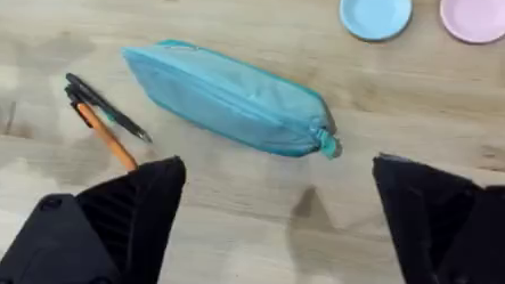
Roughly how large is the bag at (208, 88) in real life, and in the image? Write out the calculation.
True size: about 23.4 cm
Endpoints: (123, 55), (337, 140)
Size in the image = sqrt((337 - 123)^2 + (140 - 55)^2) = 230 px
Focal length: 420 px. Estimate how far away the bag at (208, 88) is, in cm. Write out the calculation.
Depth = focal length * true size / size in the image = 420 * 23.4 / 230 = 42.7 cm
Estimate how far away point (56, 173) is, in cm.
50.9
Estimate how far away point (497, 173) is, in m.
0.429
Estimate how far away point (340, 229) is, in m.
0.443
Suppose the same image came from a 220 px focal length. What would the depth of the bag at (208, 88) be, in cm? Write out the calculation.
Depth = focal length * true size / size in the image = 220 * 23.4 / 230 = 22.4 cm
